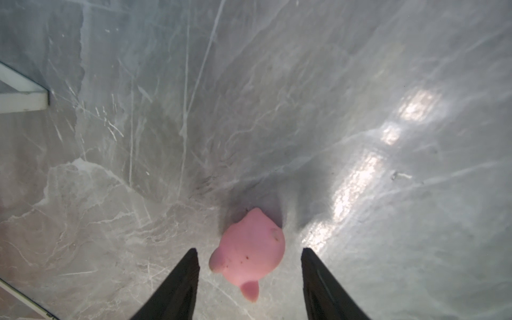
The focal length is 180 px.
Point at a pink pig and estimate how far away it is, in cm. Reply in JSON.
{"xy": [248, 255], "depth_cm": 9.2}
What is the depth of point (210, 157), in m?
0.109
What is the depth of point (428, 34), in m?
0.070
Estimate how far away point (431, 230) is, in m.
0.091
